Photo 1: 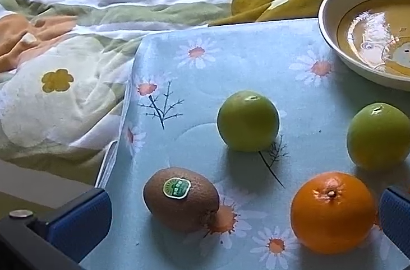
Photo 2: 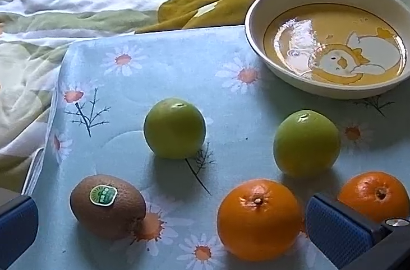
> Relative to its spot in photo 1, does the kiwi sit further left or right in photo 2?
Left.
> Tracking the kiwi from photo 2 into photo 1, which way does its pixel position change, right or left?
Right.
